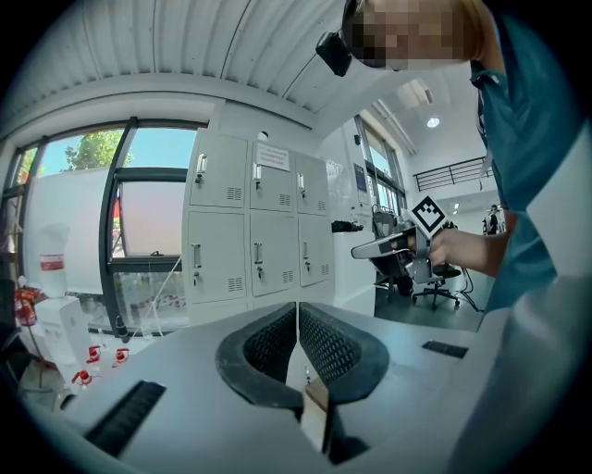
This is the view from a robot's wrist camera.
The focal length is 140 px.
How far is the lockers at 255,232 from me, looking through this camera in cm? Answer: 72.3
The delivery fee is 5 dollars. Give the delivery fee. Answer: 5 dollars
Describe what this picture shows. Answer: A fisheye view over a gripper's black jaws shows a person in a teal top holding a device with a square marker, with pale lockers, windows and office chairs in the room behind.
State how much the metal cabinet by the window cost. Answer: Can't tell from the photo
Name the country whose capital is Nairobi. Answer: Nairobi is the capital of Kenya.
Is it pixel 243,158 or pixel 177,326 that's closer to the camera? Answer: pixel 243,158
Let me know the depth of pixel 390,192. Report lengths in cm. Answer: 355.7
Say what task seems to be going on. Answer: Operating a hand-held gripper
Please tell me the depth of pixel 277,195 as seen from the camera. Report lengths in cm. Answer: 80.9
